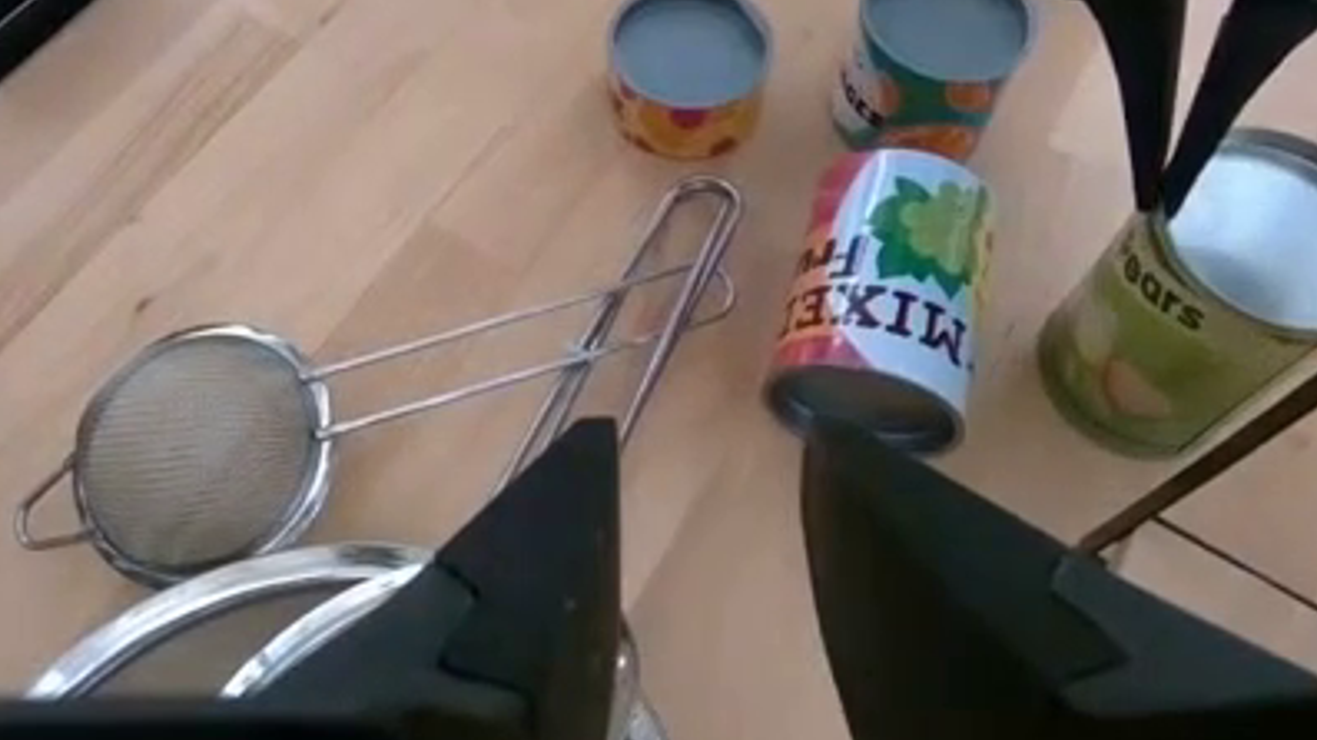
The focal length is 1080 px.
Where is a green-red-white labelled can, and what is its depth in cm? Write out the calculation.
Pixel: (940, 48)
Endpoints: (858, 37), (1002, 79)
Apparent size = sqrt((1002 - 858)**2 + (79 - 37)**2) = 150 px
Physical size ~ 5.2 cm
Distance = focal length * physical size / apparent size = 1080 * 5.2 / 150 = 37.4 cm
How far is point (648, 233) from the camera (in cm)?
40.3
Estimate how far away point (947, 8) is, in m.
0.394
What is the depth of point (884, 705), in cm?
8.3
